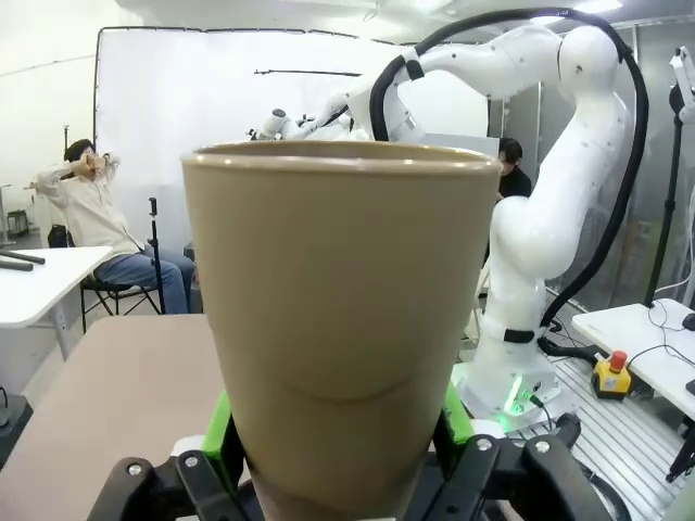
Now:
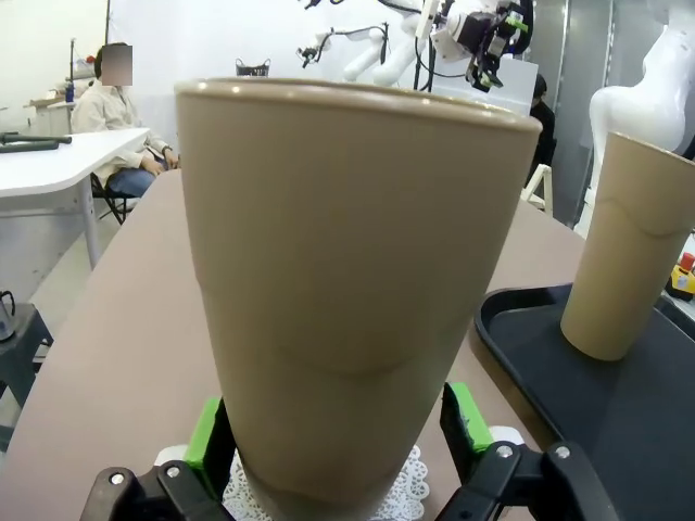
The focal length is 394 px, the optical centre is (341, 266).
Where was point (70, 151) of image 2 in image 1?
[44, 272]
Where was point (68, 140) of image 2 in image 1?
[42, 260]
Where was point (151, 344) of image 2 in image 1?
[45, 487]
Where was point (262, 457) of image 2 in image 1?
on the gripper
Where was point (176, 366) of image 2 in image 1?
[54, 503]
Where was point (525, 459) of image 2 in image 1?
on the gripper
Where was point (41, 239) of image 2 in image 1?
[41, 322]
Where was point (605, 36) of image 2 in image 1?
hidden
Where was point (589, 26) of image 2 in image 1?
hidden
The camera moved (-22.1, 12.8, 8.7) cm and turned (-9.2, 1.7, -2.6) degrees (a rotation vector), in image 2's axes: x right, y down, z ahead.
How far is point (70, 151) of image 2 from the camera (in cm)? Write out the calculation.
Match in image 1: (44, 272)
Lens distortion: too large to triangulate
Depth ≈ 78.2 cm
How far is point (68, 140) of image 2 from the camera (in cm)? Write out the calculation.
Match in image 1: (42, 260)
Lens distortion: too large to triangulate
Depth ≈ 87.1 cm
